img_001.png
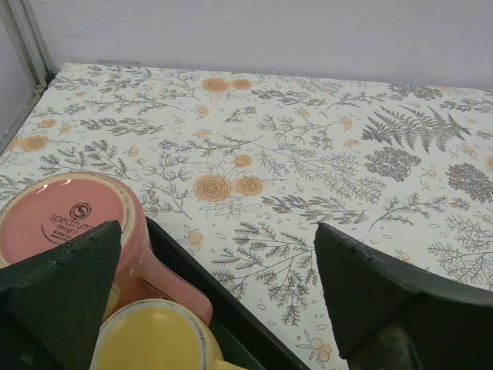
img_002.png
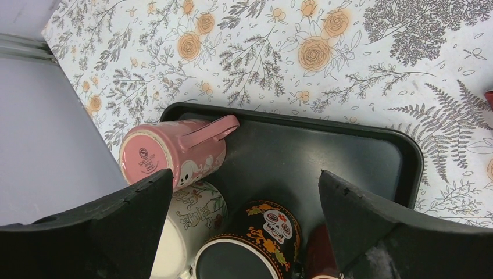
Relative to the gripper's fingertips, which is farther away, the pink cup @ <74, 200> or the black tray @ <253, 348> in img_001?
black tray
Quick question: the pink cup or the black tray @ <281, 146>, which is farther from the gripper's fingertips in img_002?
black tray
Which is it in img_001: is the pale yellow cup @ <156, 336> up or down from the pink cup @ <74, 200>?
down
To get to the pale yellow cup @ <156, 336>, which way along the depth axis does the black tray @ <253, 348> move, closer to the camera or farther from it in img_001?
closer
